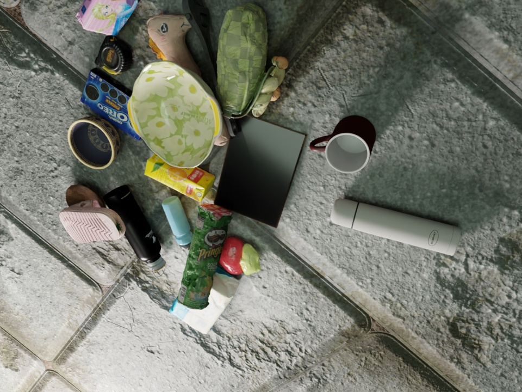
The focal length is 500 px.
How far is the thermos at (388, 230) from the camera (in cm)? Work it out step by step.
Opposite edges: (332, 208), (458, 242)
True size across the view ≈ 24.0 cm
Apparent size = sqrt((458 - 332)^2 + (242 - 208)^2) = 131 px
Depth = focal length * true size / apparent size = 500 * 24.0 / 131 = 91.6 cm
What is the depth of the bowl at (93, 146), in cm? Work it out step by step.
Opposite edges: (94, 116), (94, 169)
True size across the view ≈ 11.2 cm
Apparent size = 169 - 116 = 53 px
Depth = focal length * true size / apparent size = 500 * 11.2 / 53 = 105.7 cm
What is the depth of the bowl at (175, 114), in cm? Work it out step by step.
Opposite edges: (173, 63), (174, 166)
True size across the view ≈ 18.2 cm
Apparent size = sqrt((174 - 173)^2 + (166 - 63)^2) = 103 px
Depth = focal length * true size / apparent size = 500 * 18.2 / 103 = 88.3 cm
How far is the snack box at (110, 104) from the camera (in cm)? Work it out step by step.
Opposite edges: (81, 96), (140, 138)
True size across the view ≈ 14.9 cm
Apparent size = sqrt((140 - 81)^2 + (138 - 96)^2) = 72 px
Depth = focal length * true size / apparent size = 500 * 14.9 / 72 = 103.5 cm
